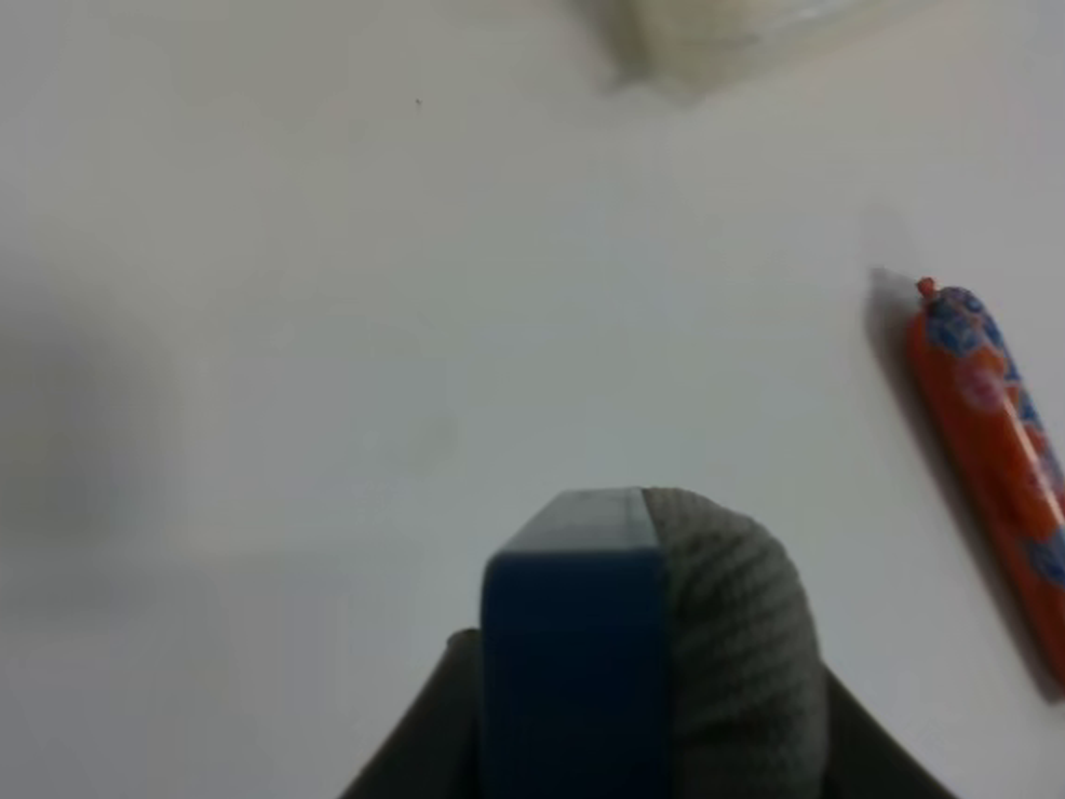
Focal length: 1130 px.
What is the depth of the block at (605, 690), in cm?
8.4
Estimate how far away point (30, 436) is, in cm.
22.7
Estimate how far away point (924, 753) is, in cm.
37.2
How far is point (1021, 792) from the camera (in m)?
0.400
